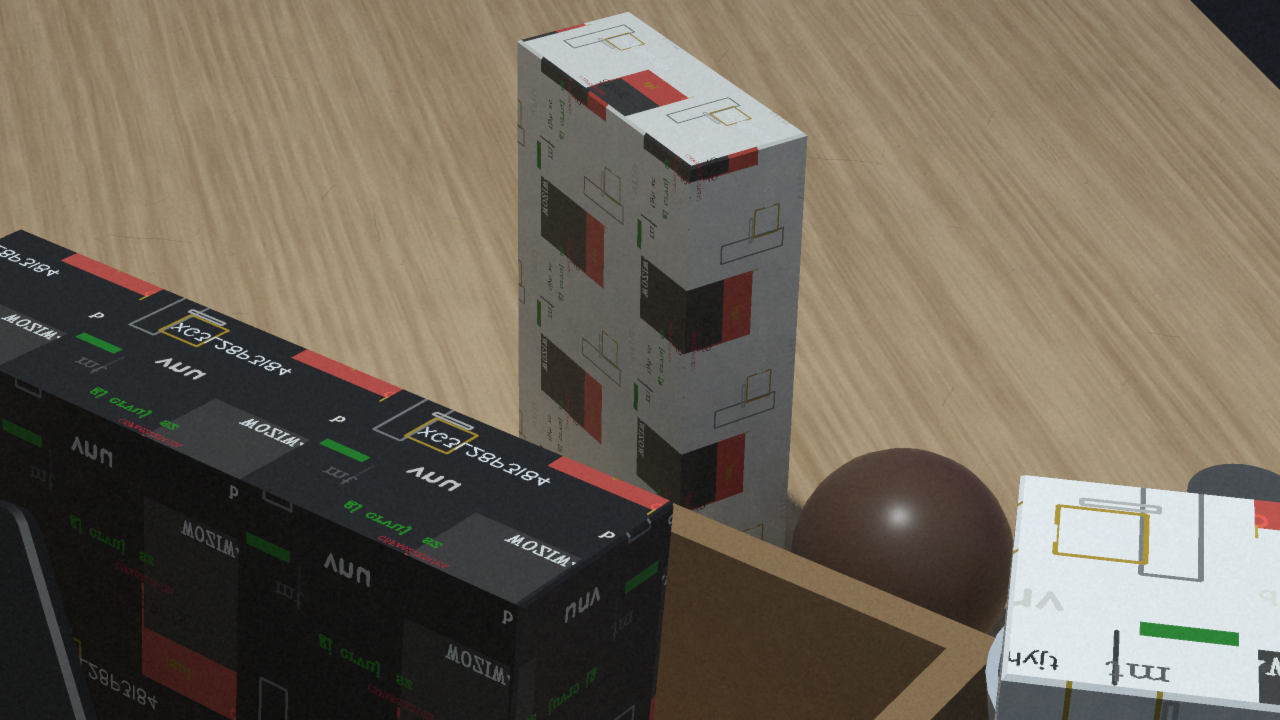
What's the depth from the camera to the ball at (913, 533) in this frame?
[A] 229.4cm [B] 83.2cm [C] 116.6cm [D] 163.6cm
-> B
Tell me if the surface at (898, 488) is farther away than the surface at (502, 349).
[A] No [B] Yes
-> A
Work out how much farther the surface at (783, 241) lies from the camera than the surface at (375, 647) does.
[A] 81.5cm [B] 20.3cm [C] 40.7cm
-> B
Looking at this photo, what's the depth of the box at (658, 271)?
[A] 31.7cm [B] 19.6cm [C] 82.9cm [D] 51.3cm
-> C
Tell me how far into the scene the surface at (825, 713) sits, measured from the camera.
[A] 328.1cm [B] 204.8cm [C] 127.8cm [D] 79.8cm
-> D
